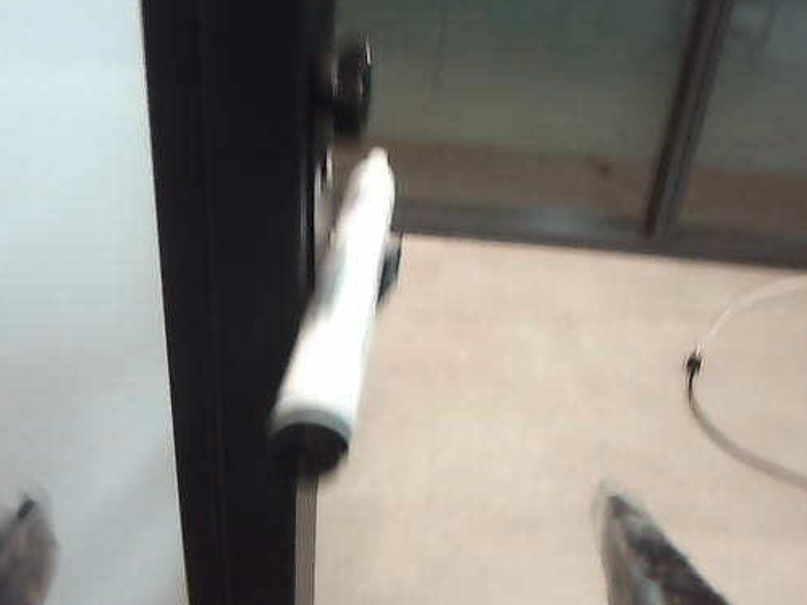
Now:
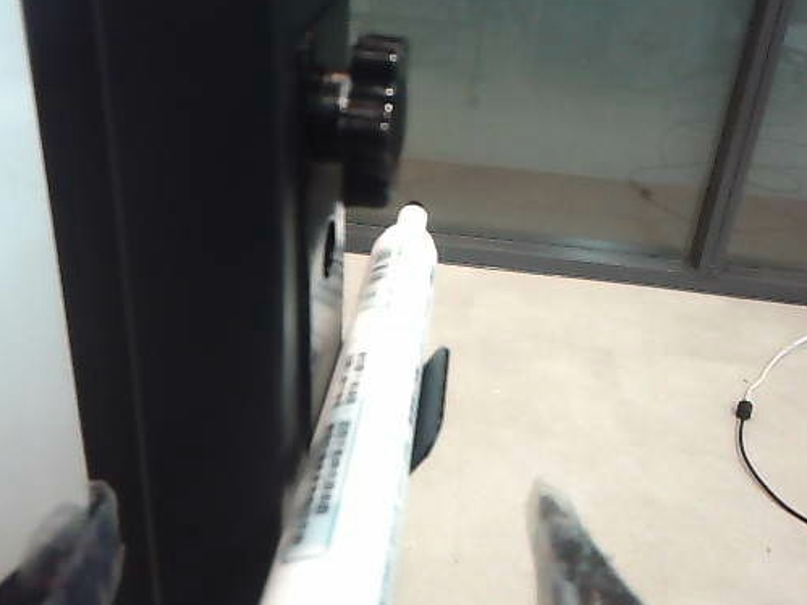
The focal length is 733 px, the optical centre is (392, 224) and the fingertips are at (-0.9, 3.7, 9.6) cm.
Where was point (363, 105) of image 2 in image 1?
[347, 87]
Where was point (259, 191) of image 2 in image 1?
[288, 132]
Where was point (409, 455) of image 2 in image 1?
[375, 302]
